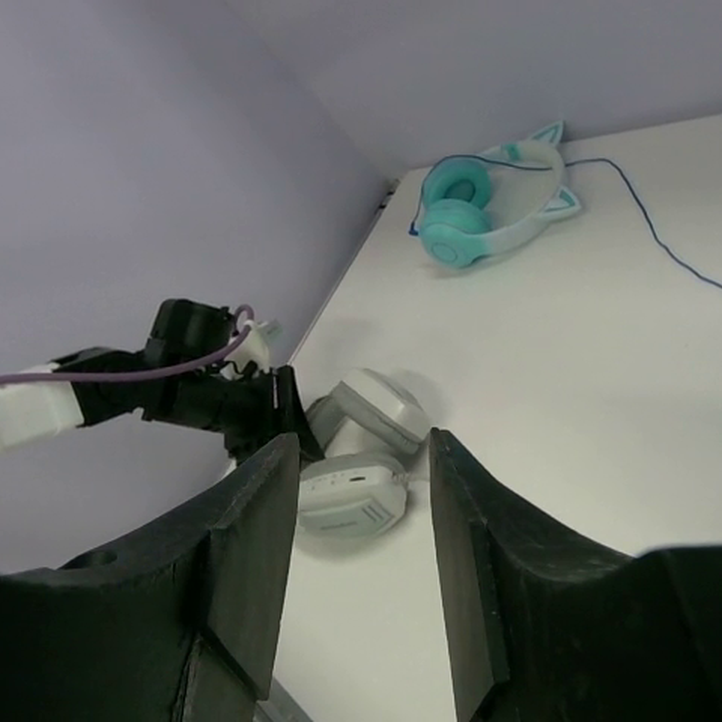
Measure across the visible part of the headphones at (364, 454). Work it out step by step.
Real size: about 16.0 cm
Opposite edges: (357, 536), (373, 372)
Apparent size = sqrt((373 - 357)^2 + (536 - 372)^2) = 165 px
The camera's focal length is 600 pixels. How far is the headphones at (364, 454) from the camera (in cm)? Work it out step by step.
Distance from the camera = focal length * real size / apparent size = 600 * 16.0 / 165 = 58.2 cm
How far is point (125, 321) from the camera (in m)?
0.808
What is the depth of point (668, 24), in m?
0.552
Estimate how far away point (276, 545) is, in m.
0.112
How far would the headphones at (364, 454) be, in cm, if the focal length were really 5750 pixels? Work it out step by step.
Distance from the camera = focal length * real size / apparent size = 5750 * 16.0 / 165 = 557.6 cm
